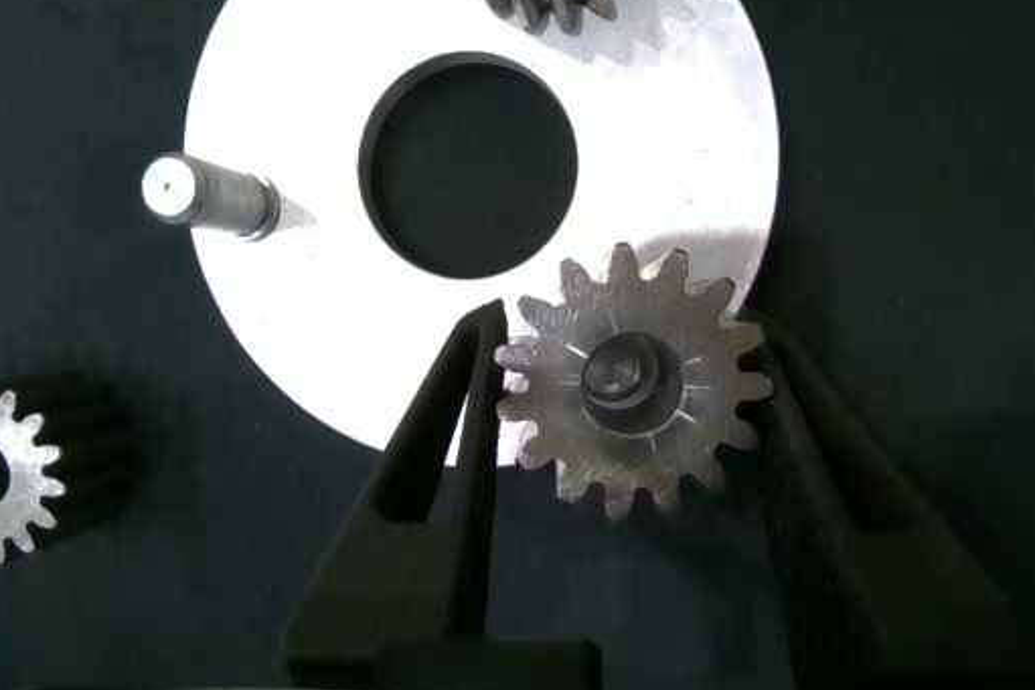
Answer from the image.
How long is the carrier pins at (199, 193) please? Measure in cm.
2.8
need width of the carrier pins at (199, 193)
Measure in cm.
1.3
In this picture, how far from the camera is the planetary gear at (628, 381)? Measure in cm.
10.0
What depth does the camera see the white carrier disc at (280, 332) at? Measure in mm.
155
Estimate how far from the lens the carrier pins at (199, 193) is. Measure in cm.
12.8
